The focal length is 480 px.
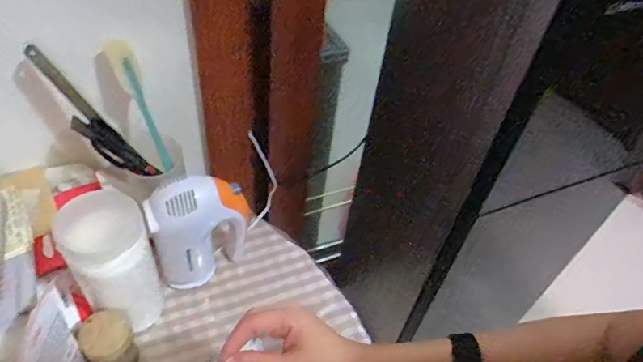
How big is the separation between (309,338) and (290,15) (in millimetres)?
775

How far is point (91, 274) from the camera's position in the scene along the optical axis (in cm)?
53.5

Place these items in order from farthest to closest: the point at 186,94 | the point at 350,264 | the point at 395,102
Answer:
the point at 350,264 → the point at 395,102 → the point at 186,94

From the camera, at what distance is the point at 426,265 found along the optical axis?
1.36 m

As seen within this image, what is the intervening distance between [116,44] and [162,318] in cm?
39.6

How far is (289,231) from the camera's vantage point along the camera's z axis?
1396 millimetres

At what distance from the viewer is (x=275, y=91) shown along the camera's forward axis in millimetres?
1193

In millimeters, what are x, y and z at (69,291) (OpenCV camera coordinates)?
(-345, 152, 629)

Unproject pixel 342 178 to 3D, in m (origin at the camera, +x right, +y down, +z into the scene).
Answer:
(0.054, -0.006, 1.274)

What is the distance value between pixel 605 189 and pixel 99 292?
1.11m

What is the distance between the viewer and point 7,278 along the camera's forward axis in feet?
1.94

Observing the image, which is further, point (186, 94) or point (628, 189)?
point (628, 189)

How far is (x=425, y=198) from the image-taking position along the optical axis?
123.5 centimetres

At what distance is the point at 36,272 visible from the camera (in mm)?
623

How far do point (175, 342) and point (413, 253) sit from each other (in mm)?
852

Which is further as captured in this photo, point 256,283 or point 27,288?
point 256,283

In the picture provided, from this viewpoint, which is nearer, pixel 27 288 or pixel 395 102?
pixel 27 288

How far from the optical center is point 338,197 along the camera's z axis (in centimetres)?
131.1

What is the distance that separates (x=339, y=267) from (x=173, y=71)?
2.716 ft

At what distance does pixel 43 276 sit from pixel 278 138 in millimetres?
737

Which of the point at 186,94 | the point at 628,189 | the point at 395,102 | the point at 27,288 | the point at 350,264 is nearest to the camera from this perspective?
the point at 27,288

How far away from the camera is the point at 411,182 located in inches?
47.47

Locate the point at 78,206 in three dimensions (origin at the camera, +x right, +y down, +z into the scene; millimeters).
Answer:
(-280, 29, 533)
